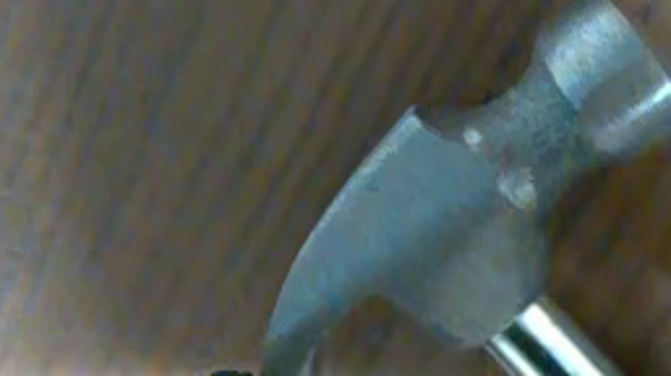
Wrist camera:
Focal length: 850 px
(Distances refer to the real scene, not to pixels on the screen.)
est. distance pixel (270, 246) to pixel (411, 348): 2.2 cm
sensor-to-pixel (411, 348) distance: 10.7 cm
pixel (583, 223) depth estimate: 9.4 cm
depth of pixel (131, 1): 10.5 cm
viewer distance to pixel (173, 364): 11.9 cm
